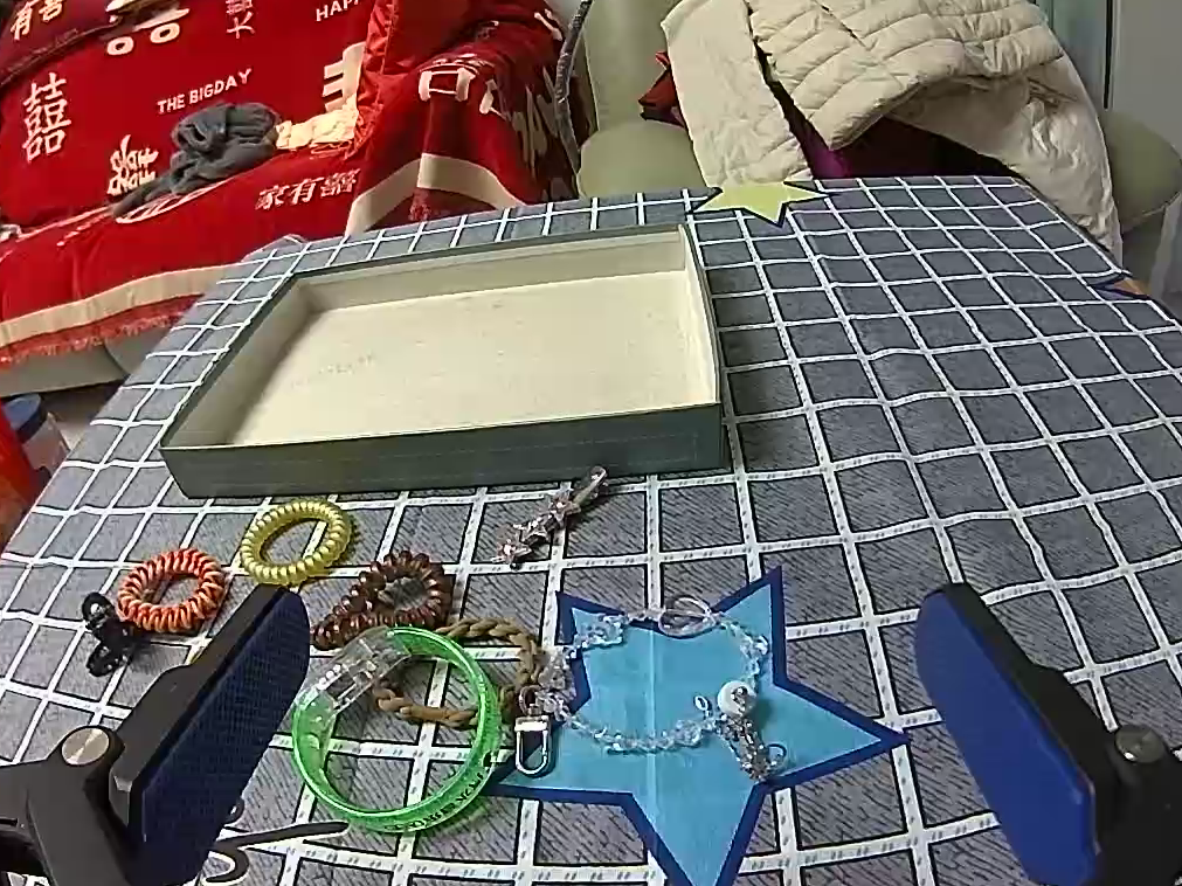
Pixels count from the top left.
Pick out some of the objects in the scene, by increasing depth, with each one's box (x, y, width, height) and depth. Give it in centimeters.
1. clear beaded bracelet: [519, 597, 267, 184]; 21.6 cm
2. green plastic bracelet: [290, 627, 217, 206]; 22.3 cm
3. brown braided hair tie: [373, 617, 169, 112]; 25.8 cm
4. brown braided hair tie: [116, 548, 111, 86]; 27.5 cm
5. brown braided hair tie: [311, 551, 141, 100]; 28.3 cm
6. green plastic bracelet: [239, 498, 114, 91]; 30.5 cm
7. silver hair clip: [498, 466, 109, 102]; 30.6 cm
8. shallow rectangular box: [159, 227, 569, 270]; 41.9 cm

